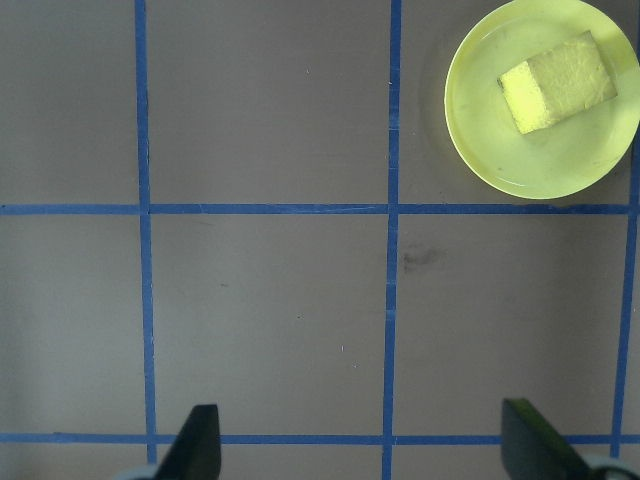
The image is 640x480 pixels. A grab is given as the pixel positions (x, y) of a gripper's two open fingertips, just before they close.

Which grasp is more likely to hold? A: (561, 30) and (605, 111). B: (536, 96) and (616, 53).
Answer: A

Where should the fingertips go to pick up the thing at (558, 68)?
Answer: [[531, 48], [577, 121]]

